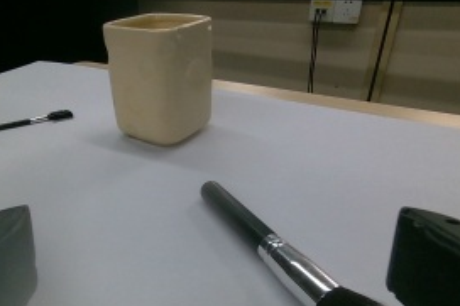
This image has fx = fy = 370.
Question: How far should the jaws open to grab the cup?
Answer: 9.5 centimetres

Question: depth of the cup
Answer: 30.2 centimetres

